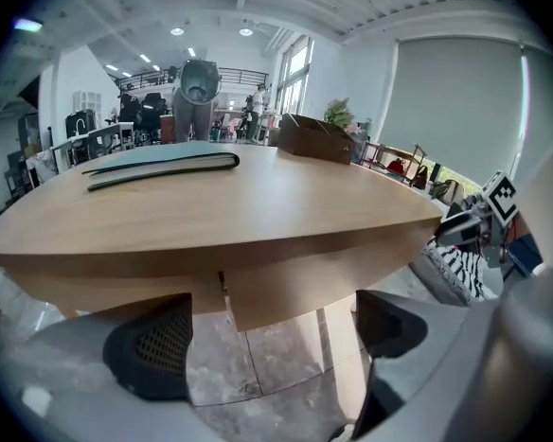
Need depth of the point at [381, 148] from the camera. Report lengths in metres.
roughly 1.413 metres

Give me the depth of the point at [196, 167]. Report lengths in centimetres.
roughly 11.7 centimetres

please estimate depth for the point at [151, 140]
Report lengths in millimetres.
roughly 2062 millimetres

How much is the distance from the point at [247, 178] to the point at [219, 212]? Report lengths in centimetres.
roughly 6.0 centimetres

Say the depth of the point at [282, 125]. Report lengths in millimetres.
roughly 393 millimetres

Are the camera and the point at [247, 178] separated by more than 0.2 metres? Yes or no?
no

